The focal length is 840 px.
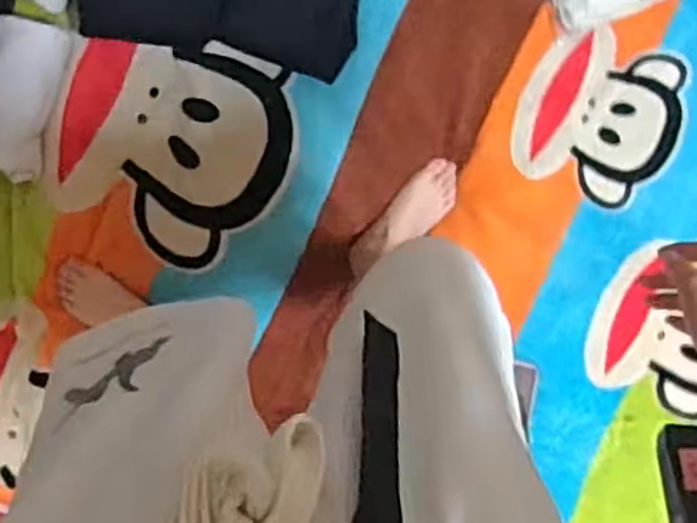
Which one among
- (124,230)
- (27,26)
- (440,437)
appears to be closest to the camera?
(440,437)

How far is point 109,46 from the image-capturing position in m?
1.203

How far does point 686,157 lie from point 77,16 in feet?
3.115

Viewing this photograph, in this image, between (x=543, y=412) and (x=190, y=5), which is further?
(x=543, y=412)

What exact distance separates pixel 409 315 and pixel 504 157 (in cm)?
68.3

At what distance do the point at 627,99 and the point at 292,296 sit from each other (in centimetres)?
59.8

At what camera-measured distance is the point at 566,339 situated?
1381 millimetres

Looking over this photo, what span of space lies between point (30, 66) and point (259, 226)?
41.7 cm

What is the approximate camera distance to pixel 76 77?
1210 millimetres

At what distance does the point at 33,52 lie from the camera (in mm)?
1184

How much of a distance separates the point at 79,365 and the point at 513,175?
2.464 ft

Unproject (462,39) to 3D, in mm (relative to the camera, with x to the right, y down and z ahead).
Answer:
(170, -334, 1235)

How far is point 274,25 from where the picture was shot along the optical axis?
1.216 meters

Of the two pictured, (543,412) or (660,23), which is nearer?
(660,23)

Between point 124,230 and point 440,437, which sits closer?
point 440,437

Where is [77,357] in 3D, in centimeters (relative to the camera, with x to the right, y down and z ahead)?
(-25.4, 8.7, 79.9)

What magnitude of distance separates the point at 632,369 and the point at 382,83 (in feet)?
1.924

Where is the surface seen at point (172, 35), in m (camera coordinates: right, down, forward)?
(-0.264, -0.338, 1.209)

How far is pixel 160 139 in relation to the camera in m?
1.262

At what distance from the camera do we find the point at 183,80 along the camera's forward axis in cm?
123.8

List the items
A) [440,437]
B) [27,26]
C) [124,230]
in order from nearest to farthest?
[440,437], [27,26], [124,230]

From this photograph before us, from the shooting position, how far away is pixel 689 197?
4.367 ft

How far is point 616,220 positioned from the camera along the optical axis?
1.339 meters
